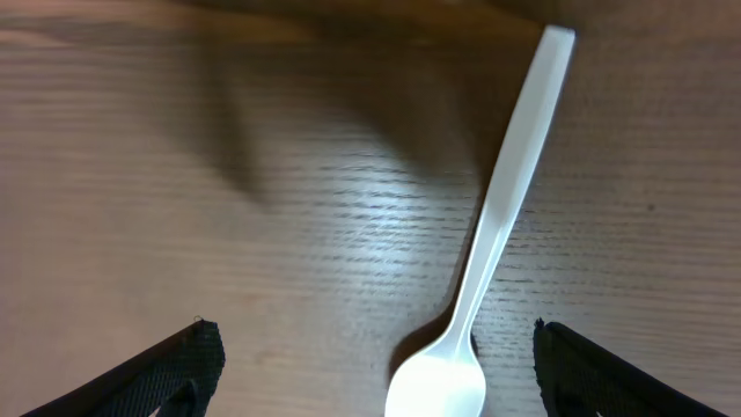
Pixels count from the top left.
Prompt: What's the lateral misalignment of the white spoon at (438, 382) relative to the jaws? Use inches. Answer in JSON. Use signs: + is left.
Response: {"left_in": -1}

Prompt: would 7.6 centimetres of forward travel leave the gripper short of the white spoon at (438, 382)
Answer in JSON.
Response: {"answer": false}

